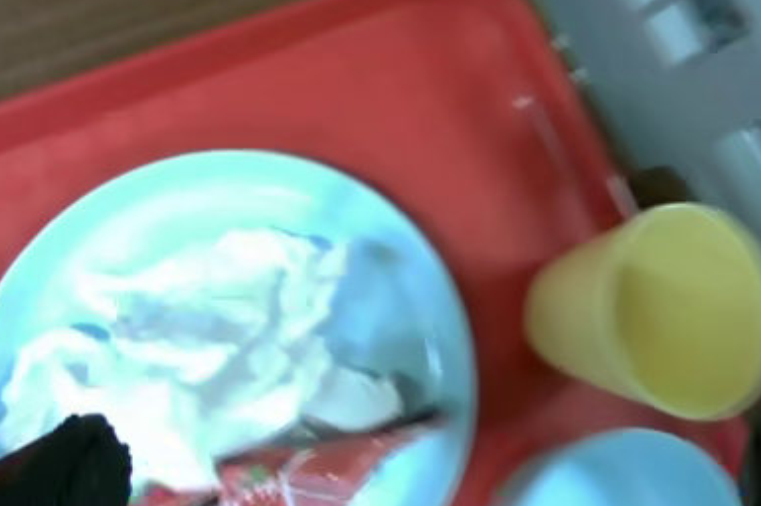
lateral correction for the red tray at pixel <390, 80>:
left
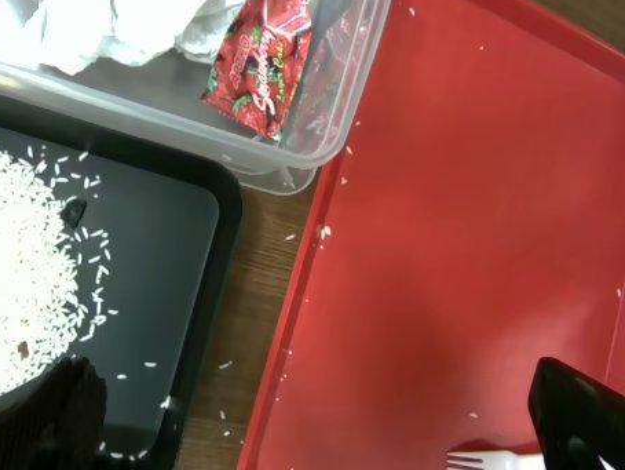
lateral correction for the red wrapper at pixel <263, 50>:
left
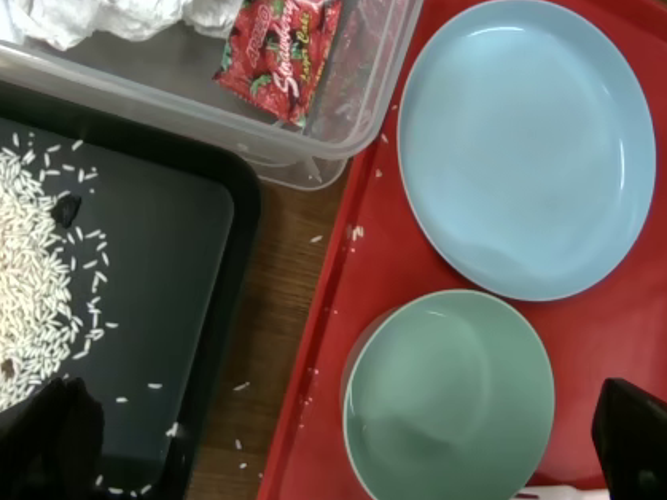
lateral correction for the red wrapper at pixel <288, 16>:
left
